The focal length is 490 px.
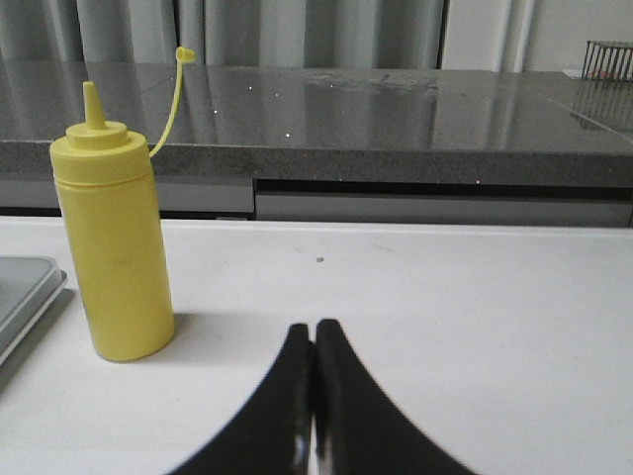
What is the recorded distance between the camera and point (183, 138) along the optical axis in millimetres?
582

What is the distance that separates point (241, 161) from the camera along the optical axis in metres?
0.563

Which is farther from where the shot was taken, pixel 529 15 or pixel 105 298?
pixel 529 15

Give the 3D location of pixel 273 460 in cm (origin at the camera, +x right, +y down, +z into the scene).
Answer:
(-0.5, 3.0, 6.3)

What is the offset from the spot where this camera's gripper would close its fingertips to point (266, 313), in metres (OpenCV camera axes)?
(-0.045, 0.046, 0.317)

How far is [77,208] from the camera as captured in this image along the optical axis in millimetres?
318

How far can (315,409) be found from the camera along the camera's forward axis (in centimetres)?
9.2

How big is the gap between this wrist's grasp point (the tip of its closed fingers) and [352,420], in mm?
43

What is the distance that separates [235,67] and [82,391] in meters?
0.863

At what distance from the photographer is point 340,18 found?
1.115 meters

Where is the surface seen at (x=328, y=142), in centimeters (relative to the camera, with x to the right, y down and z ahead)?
(1.8, -9.8, 57.3)

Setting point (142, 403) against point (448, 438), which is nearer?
point (448, 438)

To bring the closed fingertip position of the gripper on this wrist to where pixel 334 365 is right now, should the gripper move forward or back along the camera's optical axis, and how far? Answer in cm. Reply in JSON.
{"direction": "back", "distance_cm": 2.6}

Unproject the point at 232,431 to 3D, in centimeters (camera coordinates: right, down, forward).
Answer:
(-1.2, 3.0, 7.1)

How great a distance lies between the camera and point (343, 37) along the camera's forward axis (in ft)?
3.696

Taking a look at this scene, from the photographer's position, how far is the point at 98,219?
322 mm

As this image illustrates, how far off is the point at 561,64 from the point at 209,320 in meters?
1.033

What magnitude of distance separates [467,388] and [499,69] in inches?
35.40

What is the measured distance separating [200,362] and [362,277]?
18.5 centimetres

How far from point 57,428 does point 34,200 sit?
0.376 m

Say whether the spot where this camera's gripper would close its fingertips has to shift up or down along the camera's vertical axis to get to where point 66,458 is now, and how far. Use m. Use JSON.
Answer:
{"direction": "down", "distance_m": 0.110}

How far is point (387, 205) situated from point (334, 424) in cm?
53.5

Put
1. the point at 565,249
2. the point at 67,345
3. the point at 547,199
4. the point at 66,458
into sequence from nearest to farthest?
the point at 66,458 < the point at 67,345 < the point at 565,249 < the point at 547,199

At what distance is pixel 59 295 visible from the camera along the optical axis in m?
0.453

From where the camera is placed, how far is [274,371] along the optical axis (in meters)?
0.089

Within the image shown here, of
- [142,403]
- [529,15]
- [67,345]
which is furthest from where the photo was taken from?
[529,15]

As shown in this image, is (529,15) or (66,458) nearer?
(66,458)
